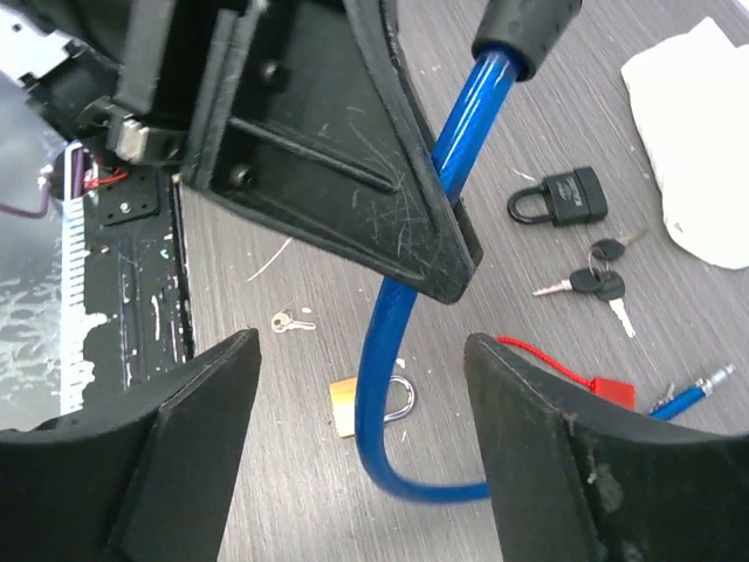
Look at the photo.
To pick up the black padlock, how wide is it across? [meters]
0.051
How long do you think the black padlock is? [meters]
0.087
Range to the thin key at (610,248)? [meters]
0.435
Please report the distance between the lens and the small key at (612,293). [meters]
0.420
